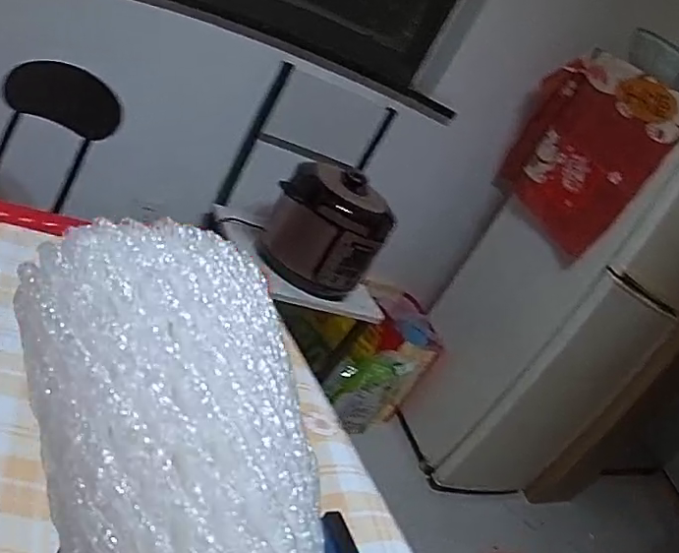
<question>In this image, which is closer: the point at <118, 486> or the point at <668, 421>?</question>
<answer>point at <118, 486></answer>
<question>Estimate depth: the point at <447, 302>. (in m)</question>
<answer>1.95</answer>
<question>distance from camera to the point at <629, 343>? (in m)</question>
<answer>1.66</answer>
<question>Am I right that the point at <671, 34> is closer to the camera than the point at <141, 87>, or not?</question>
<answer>no</answer>
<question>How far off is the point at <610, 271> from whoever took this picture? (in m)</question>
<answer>1.47</answer>
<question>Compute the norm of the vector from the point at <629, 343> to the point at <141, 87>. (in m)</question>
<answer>1.49</answer>
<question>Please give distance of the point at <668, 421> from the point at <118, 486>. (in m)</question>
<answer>2.91</answer>
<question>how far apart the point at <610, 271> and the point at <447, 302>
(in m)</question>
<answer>0.61</answer>
